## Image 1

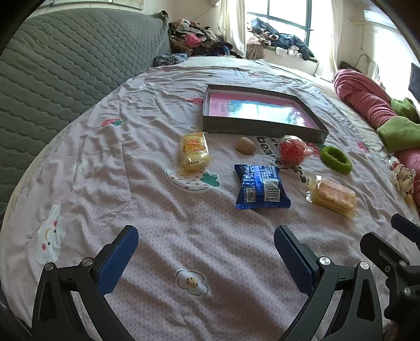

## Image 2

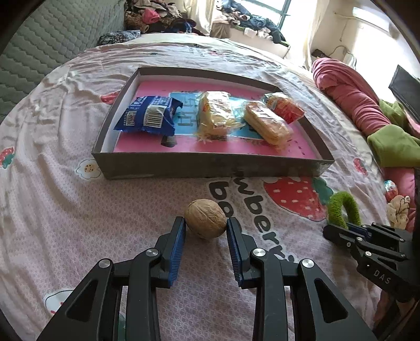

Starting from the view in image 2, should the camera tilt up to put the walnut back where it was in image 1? no
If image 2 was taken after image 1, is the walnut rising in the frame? no
